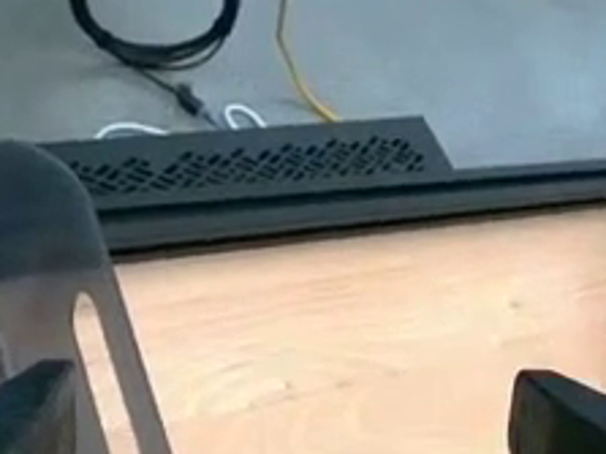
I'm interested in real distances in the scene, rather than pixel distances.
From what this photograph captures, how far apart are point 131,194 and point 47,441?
0.834ft

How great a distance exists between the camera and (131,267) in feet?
1.097

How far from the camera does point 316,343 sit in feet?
1.168

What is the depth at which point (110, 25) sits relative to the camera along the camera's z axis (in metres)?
1.518

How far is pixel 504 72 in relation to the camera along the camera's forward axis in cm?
210.3

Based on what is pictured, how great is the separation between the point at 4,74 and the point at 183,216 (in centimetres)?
117.1

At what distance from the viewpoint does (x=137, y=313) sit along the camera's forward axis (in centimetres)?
32.4

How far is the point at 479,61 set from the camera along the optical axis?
2.077 m

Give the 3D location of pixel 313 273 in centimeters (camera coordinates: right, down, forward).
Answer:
(0.4, 2.0, 37.5)

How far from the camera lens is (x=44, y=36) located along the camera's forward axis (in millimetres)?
1482

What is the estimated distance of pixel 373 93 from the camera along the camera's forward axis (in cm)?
182.7

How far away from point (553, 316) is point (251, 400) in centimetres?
17.3

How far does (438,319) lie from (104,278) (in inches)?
7.84

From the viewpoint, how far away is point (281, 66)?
1728 millimetres

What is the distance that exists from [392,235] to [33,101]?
43.90 inches

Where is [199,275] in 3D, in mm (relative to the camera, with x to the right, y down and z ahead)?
(-41, 19, 346)

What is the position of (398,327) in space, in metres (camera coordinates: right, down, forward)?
(0.040, 0.043, 0.381)

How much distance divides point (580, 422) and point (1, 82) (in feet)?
4.647
